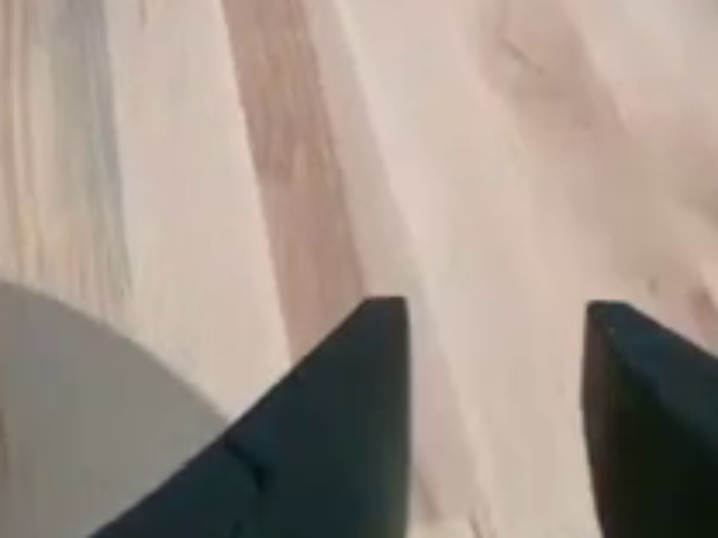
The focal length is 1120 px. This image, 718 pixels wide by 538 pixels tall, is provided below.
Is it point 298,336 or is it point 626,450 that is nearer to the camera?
point 626,450

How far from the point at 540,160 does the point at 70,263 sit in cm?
15.6

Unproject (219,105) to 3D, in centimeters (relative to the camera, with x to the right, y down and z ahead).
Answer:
(-4.8, -5.8, 38.7)

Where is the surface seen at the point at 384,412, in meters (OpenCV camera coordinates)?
(0.002, 0.010, 0.082)

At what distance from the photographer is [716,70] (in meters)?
0.40

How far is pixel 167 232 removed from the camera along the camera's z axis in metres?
0.35

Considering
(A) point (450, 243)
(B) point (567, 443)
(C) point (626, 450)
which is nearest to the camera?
(C) point (626, 450)

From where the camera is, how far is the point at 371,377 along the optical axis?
3.41 inches

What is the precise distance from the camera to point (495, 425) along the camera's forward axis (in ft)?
1.03

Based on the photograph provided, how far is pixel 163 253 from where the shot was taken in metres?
0.35

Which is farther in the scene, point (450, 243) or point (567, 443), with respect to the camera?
point (450, 243)

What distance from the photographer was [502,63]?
0.40m

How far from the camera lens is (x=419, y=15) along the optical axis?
41.6 centimetres

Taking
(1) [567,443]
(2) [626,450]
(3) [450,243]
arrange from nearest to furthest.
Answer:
(2) [626,450], (1) [567,443], (3) [450,243]

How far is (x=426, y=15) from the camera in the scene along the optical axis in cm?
41.6

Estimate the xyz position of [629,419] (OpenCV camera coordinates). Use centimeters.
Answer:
(2.2, 1.2, 8.9)

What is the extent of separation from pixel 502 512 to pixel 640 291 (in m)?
0.09

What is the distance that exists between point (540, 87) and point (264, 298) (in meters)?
0.13

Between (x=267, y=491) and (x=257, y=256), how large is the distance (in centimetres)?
28.1

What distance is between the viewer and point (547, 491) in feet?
0.99

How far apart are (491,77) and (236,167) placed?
0.325 ft

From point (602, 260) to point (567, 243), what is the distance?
12 mm
